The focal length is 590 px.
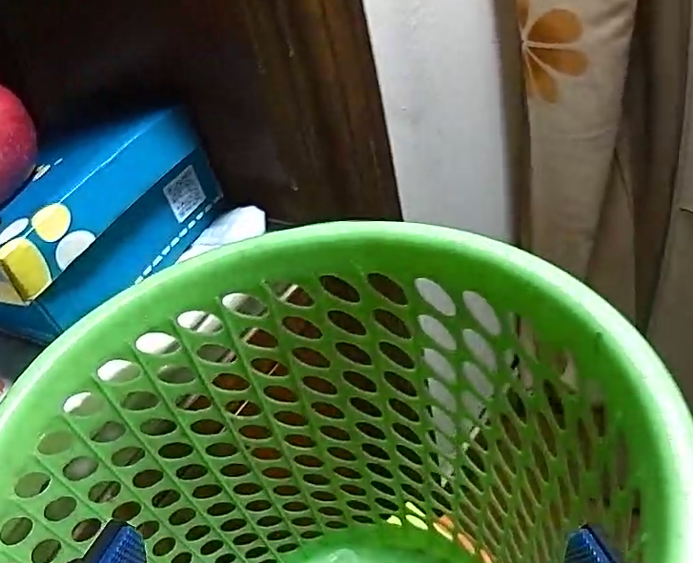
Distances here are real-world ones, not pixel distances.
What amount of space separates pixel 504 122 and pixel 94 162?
0.462 meters

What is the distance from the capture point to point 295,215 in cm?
37.4

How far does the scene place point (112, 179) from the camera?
12.19 inches

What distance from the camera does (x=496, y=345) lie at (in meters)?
0.248

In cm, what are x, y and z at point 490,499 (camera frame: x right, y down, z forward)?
(8.0, 11.9, 30.2)

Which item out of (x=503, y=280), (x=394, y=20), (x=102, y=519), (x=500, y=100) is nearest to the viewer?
(x=503, y=280)

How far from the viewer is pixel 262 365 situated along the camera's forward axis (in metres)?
0.301

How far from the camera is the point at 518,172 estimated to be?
671 millimetres

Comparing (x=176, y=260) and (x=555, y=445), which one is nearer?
(x=555, y=445)

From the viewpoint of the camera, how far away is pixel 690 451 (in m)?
0.145

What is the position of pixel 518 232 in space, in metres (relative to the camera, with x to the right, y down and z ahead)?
(0.217, -0.066, 0.728)

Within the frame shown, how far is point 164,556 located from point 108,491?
2.32 inches

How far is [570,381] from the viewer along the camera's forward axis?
21.0cm

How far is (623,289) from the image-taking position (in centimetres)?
75.1

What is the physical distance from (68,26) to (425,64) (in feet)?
0.936

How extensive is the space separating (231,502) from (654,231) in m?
0.651

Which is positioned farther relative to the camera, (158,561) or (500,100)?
(500,100)

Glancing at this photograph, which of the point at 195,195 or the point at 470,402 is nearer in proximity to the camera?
the point at 470,402

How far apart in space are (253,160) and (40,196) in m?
0.130

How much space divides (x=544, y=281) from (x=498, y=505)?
15.0cm

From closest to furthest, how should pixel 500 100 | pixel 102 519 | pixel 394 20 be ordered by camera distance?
pixel 102 519
pixel 394 20
pixel 500 100

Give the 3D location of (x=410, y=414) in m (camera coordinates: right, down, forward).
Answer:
(0.035, 0.072, 0.314)

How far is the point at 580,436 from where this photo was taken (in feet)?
0.688
